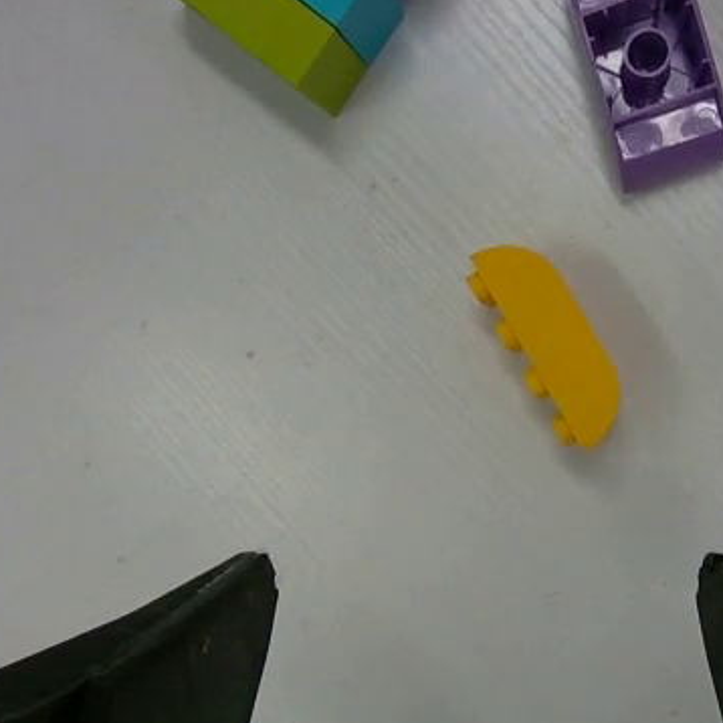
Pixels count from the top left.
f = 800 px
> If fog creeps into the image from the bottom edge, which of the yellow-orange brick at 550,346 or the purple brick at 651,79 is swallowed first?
the yellow-orange brick
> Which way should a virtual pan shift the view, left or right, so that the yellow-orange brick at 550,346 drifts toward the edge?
left
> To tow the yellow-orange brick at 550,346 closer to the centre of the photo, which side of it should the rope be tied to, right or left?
left
